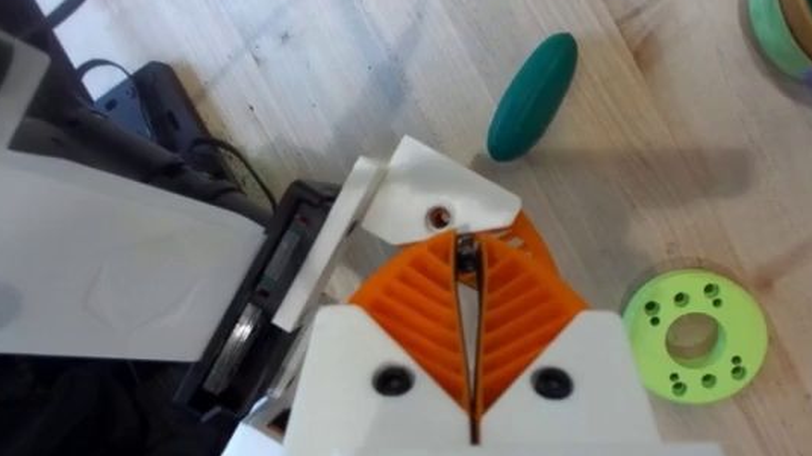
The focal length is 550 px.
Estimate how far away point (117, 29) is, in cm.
42.0
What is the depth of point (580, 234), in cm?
37.9
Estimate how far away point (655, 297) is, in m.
0.362
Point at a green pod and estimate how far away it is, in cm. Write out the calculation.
Position in the image: (535, 94)
Endpoints: (498, 161), (567, 34)
Apparent span = √((567 − 498)² + (161 − 34)²) = 145 px
Physical span ≈ 8.9 cm
Distance from the camera = focal length × physical span / apparent span = 550 × 8.9 / 145 = 33.8 cm
